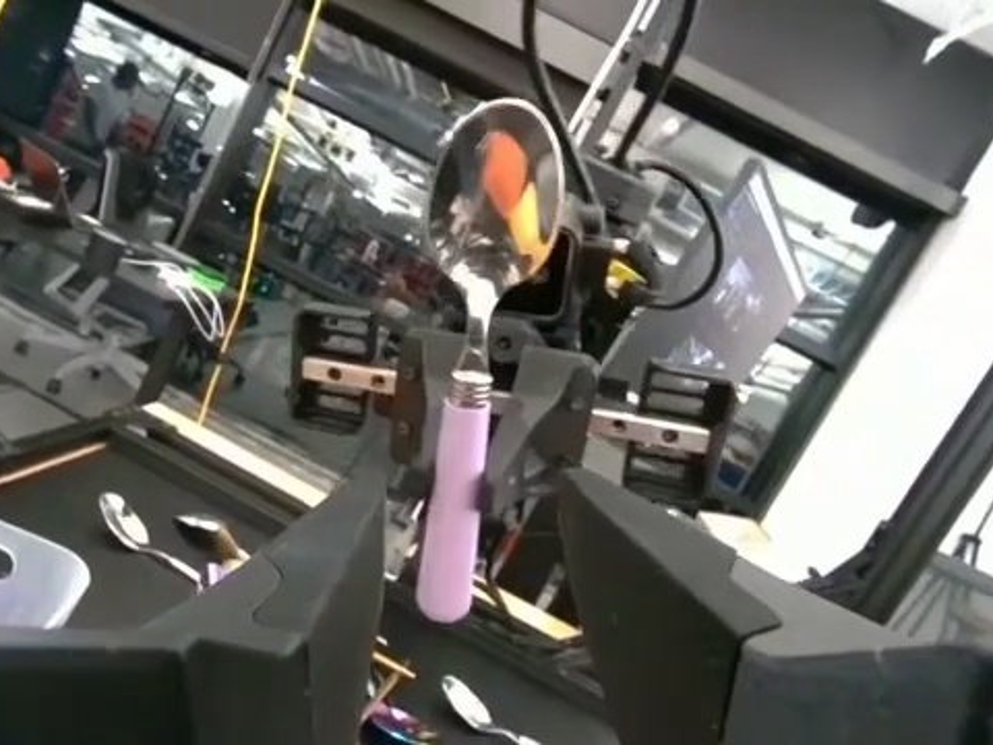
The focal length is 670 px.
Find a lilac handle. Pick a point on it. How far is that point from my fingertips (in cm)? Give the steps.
Where the fingertips would meet: pixel (471, 496), depth: about 11.0 cm
Lilac handle: pixel (454, 487), depth: about 20.3 cm
Forward = object depth - fingertip depth = 20.3 - 11.0 = 9.3 cm
Right of the fingertips: about 0.3 cm
Down from the fingertips: about 1.4 cm
Straight-line distance = sqrt(forward^2 + right^2 + down^2) = sqrt(9.3^2 + 0.3^2 + 1.4^2) = 9.4 cm
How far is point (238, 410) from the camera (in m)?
3.547
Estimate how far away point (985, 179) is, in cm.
310.2
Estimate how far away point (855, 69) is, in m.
2.973
